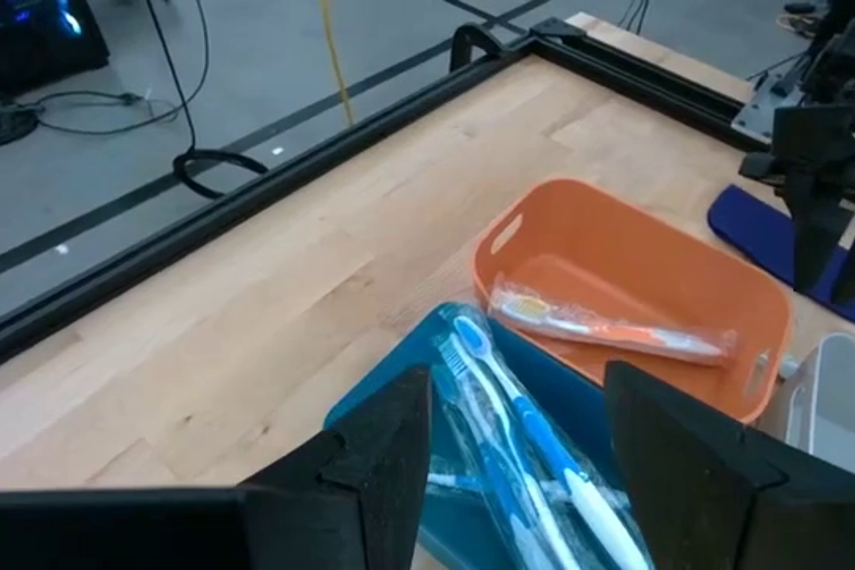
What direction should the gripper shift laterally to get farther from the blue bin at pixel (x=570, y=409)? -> left
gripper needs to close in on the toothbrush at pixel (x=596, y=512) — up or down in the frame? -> down
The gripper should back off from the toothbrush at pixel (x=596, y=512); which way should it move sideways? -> left
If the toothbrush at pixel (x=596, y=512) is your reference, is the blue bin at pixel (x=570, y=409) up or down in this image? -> up
